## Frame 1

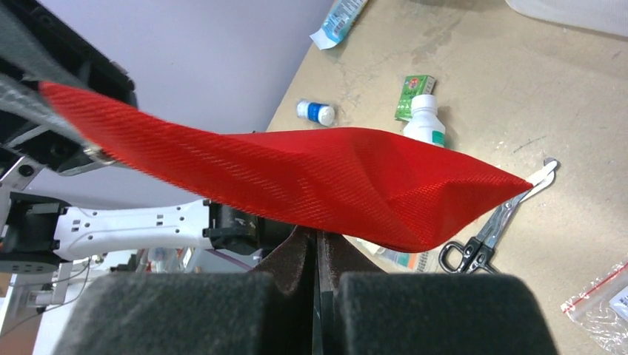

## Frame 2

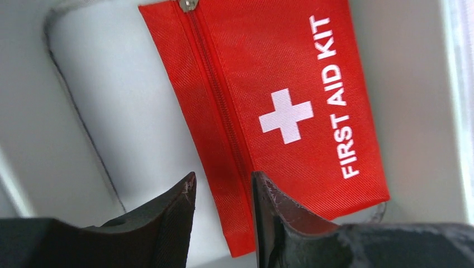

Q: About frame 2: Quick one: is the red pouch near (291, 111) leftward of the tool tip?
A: no
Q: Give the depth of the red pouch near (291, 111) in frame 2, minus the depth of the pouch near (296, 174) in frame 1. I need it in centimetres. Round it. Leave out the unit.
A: 6
